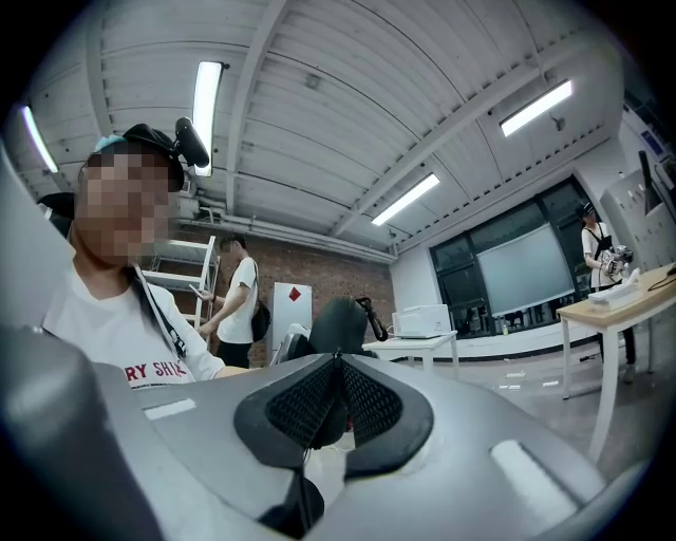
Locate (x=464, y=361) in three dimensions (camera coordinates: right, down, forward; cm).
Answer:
(232.7, 163.8, 228.1)

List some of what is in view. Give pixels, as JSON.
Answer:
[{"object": "case", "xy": [335, 322]}]

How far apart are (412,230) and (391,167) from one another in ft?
5.920

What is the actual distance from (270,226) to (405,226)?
267.2cm

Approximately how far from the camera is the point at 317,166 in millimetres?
1878

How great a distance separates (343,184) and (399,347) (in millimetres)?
2212

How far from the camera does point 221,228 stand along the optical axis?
2241 millimetres

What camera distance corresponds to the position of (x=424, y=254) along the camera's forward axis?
3.491 m

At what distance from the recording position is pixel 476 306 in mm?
2486

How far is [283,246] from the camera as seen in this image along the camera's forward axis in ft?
9.229

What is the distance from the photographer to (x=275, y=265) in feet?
8.610

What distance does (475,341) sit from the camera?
2251mm

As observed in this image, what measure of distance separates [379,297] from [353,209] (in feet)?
6.974

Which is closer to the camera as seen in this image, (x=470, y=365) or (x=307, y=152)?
(x=307, y=152)

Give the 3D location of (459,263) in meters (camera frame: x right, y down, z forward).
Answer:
(2.563, -0.206, 2.896)

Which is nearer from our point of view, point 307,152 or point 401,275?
point 307,152

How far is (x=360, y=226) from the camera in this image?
3.164 metres

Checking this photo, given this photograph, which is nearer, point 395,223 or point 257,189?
point 257,189
